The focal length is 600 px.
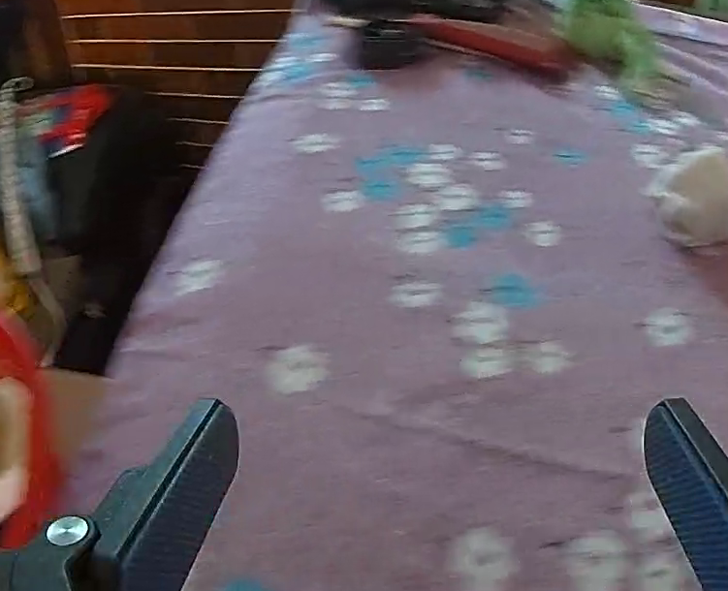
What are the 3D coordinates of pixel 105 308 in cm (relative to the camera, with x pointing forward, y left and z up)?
(80.7, 37.6, -2.4)

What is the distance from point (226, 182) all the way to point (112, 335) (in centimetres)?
55.0

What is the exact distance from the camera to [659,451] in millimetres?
104

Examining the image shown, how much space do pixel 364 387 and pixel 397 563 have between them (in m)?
0.08

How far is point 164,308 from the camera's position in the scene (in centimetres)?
29.4

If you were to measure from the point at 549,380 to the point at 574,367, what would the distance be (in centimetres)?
1.5

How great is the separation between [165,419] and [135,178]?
2.635 feet

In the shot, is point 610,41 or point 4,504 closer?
point 4,504

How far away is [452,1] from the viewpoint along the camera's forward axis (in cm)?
53.3

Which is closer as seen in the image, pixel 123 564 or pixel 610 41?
pixel 123 564

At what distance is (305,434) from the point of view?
243 millimetres

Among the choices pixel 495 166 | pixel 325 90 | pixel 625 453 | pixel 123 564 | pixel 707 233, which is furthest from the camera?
pixel 325 90

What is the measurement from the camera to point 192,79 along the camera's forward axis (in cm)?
97.3

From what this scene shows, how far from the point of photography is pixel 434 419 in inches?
9.71

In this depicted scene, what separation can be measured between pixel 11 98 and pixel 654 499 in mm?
1167

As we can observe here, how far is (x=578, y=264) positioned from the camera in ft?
1.01

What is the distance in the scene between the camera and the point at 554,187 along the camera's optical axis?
14.04 inches

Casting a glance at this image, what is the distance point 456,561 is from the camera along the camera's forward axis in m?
0.20

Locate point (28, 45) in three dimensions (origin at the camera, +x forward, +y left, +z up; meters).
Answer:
(1.013, 0.712, 0.490)

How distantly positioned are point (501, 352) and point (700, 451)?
182mm

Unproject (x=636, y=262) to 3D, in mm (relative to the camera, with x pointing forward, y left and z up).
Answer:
(306, -150, 17)

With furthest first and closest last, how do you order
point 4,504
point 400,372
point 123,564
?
point 400,372, point 4,504, point 123,564

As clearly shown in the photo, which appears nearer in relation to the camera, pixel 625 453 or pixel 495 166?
pixel 625 453
